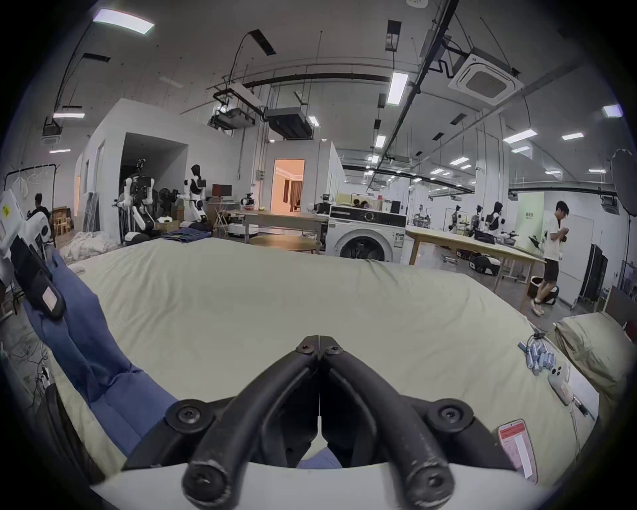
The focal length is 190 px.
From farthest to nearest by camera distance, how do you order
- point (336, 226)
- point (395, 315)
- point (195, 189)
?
point (195, 189)
point (336, 226)
point (395, 315)

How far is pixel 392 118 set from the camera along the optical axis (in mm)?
6396

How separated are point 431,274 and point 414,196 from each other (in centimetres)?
741.9

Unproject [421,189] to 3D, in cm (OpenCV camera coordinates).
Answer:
(430.1, -275.2, 681.6)

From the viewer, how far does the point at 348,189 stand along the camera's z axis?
8.02 m

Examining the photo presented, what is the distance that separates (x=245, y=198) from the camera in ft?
11.91

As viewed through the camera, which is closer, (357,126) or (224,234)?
(224,234)

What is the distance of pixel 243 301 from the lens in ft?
1.54

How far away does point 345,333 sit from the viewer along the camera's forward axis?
1.279 feet

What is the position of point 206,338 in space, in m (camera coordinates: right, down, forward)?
(-0.224, 0.166, 0.311)

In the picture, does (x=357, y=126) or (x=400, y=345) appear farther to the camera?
(x=357, y=126)

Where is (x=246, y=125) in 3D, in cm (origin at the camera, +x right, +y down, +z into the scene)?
(-237.2, -424.0, 495.2)

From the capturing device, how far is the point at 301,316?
44.2 centimetres

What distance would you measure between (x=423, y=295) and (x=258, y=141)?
6.72 metres

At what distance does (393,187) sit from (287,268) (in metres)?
7.84

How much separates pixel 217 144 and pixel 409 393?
21.675ft

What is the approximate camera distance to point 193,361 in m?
0.25

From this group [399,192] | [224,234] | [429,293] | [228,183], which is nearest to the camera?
[429,293]

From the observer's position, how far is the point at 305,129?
5.10m

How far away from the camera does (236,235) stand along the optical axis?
3886 mm

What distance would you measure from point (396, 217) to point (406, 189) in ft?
23.32

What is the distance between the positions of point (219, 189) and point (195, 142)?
5.179 feet

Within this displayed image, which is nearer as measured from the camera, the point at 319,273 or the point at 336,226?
the point at 319,273
